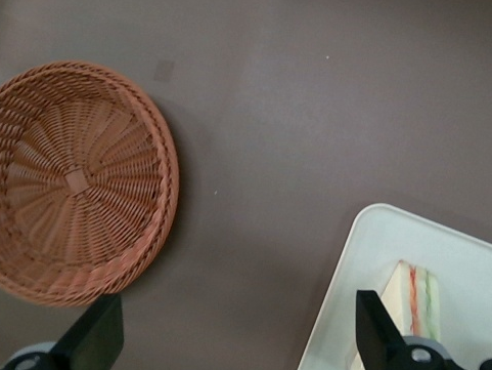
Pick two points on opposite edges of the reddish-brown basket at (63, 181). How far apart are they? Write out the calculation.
True span ≈ 29.0 cm
Edges: (66, 62), (66, 304)
Apparent span = 304 - 62 = 242 px
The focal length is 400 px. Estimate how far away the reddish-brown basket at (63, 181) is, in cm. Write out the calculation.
Depth = focal length × true span / apparent span = 400 × 29.0 / 242 = 47.9 cm
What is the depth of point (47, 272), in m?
0.497
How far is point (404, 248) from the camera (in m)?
0.468
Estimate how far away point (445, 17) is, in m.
0.490
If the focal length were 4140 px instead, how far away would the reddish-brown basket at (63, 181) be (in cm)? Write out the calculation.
Depth = focal length × true span / apparent span = 4140 × 29.0 / 242 = 496.1 cm
